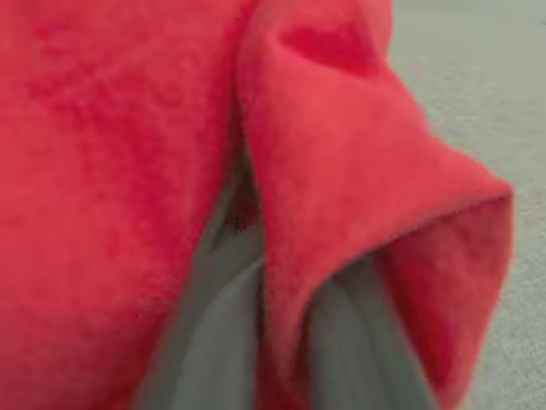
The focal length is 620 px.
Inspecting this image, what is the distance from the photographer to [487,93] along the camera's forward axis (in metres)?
0.35

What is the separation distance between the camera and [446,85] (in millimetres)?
329

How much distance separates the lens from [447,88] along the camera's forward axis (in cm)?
32.7

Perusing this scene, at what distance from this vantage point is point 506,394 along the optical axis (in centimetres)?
23.2

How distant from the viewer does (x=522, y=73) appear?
1.243ft

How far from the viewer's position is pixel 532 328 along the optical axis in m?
0.26
